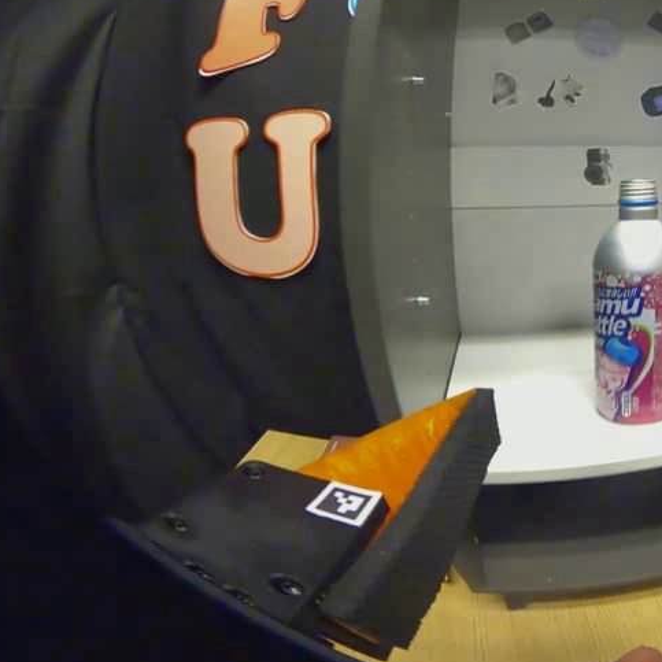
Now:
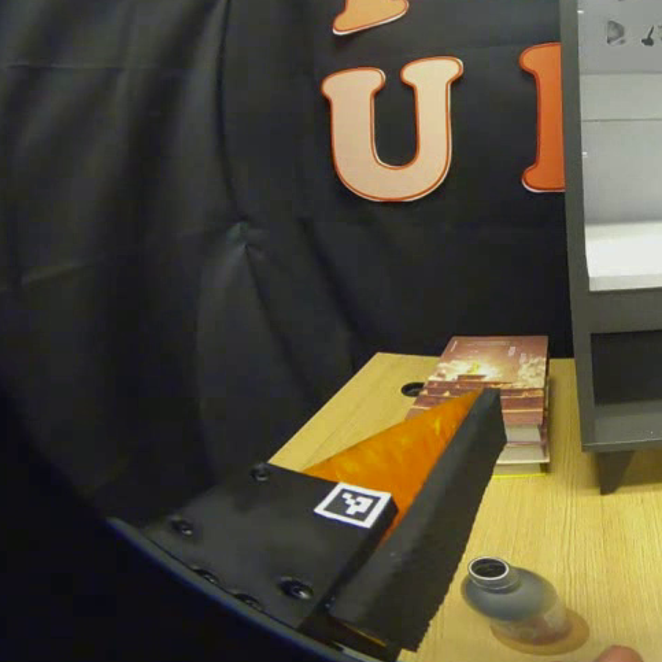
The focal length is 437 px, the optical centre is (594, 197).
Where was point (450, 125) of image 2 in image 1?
[316, 193]
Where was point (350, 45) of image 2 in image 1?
[215, 89]
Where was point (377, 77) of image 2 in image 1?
[240, 130]
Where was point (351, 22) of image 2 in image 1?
[218, 61]
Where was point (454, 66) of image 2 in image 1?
[320, 122]
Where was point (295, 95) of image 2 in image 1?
[166, 144]
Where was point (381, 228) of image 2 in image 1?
[256, 302]
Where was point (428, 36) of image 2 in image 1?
[297, 82]
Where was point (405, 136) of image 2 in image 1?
[269, 203]
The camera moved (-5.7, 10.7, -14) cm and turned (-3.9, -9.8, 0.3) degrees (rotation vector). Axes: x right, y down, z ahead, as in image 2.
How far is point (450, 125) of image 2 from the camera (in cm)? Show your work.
In image 1: (316, 193)
Lens distortion: too large to triangulate
Depth by eye ≈ 80.0 cm
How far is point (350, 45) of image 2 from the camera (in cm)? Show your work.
In image 1: (215, 89)
Lens distortion: too large to triangulate
Depth by eye ≈ 78.8 cm
